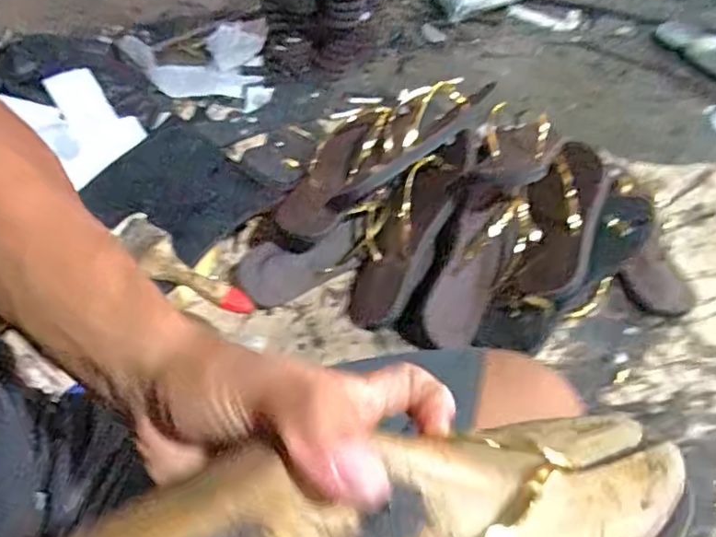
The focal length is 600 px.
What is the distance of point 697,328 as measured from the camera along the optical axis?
2.301 ft

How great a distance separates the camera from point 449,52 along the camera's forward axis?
109.7cm

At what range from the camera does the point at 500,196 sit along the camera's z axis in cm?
68.8

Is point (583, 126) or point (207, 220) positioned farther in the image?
point (583, 126)

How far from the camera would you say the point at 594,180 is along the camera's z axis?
0.727 m

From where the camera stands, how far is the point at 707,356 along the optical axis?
68.1cm

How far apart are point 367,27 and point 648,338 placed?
0.652 meters

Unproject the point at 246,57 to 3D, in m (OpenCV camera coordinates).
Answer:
(-0.209, -0.392, 1.087)

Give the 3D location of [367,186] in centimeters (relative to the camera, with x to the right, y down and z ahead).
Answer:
(0.9, -8.9, 64.8)

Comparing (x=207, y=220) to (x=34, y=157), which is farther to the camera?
(x=207, y=220)

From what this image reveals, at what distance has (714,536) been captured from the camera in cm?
55.6

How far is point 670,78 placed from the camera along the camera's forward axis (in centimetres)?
100.3

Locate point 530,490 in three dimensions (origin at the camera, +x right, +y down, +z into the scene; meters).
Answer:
(0.065, 0.083, 0.236)

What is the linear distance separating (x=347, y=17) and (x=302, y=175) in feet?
1.380

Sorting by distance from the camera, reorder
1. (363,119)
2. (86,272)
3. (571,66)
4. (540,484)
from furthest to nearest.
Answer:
(571,66)
(363,119)
(86,272)
(540,484)

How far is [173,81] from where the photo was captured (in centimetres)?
105.3

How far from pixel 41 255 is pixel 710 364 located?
0.669m

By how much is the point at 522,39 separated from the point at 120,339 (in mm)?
1102

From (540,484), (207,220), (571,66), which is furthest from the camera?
(571,66)

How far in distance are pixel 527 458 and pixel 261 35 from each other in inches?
40.37

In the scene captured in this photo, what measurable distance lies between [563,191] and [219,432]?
0.612m

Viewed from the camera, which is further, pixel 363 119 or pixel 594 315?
pixel 363 119

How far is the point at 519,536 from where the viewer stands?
0.747ft
